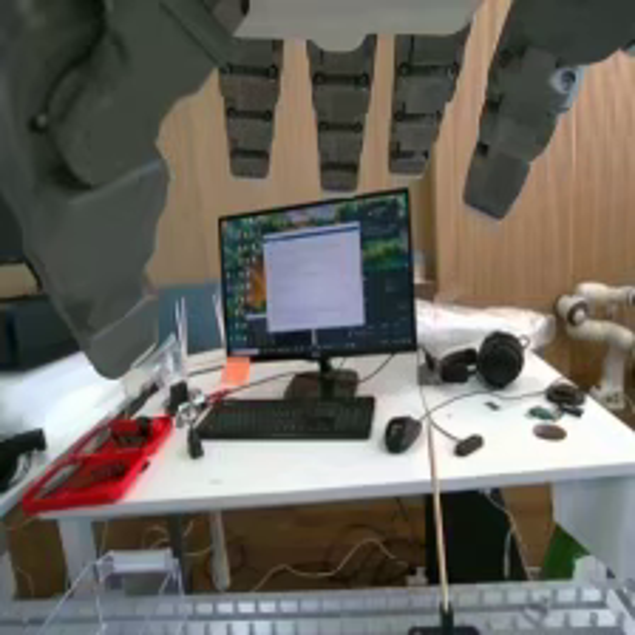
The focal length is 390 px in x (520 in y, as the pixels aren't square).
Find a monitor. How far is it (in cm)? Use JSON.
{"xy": [318, 276], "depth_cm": 106.9}
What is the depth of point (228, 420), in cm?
98.7
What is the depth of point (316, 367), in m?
1.244
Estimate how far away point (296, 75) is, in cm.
258.3
